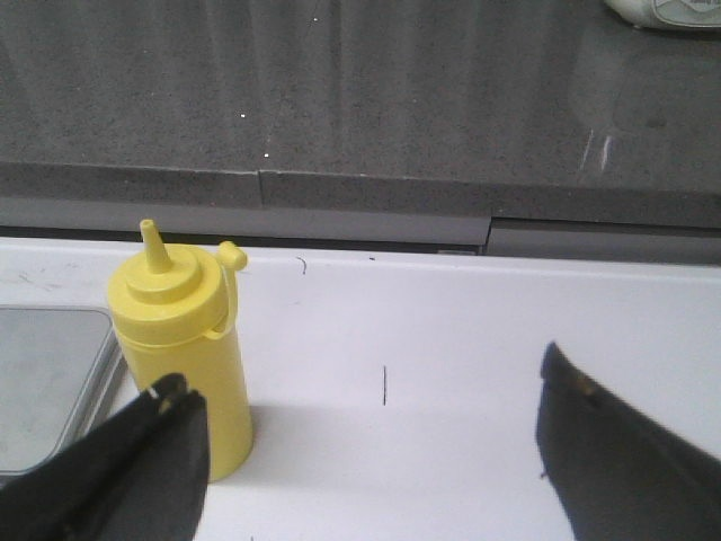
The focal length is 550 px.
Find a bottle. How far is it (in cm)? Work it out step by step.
Location: (183, 344)
Edges: (123, 352), (237, 348)
Size in pixels = √((237 − 123)² + (352 − 348)²) = 114 px
Actual size ≈ 6.1 cm
Depth = focal length × actual size / size in pixels = 550 × 6.1 / 114 = 29.4 cm
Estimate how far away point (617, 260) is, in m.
0.570
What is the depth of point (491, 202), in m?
0.513
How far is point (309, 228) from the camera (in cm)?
55.8
